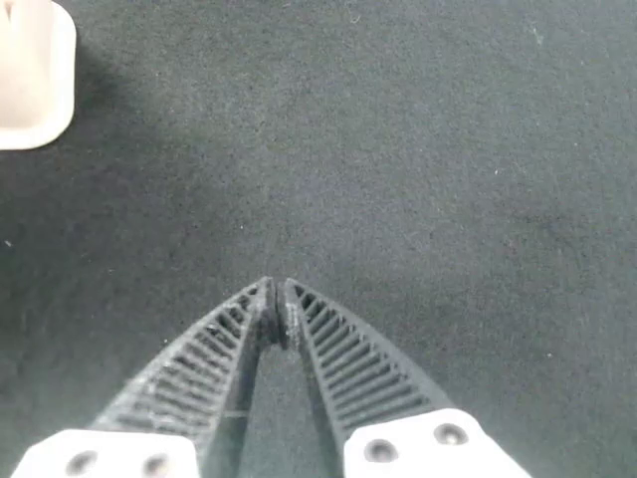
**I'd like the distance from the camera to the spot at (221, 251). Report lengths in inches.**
6.8 in.

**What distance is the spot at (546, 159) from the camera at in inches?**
8.1 in.

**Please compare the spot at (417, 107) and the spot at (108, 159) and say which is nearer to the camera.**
The spot at (108, 159).

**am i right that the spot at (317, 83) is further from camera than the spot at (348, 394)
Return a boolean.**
True

